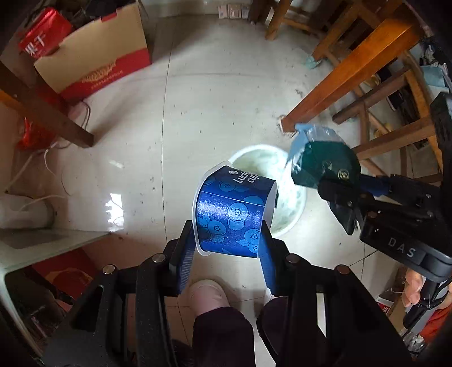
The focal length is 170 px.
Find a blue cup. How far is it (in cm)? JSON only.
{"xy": [233, 203], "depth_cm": 10.2}
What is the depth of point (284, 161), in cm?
35.0
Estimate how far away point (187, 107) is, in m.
0.499
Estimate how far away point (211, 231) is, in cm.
10.6
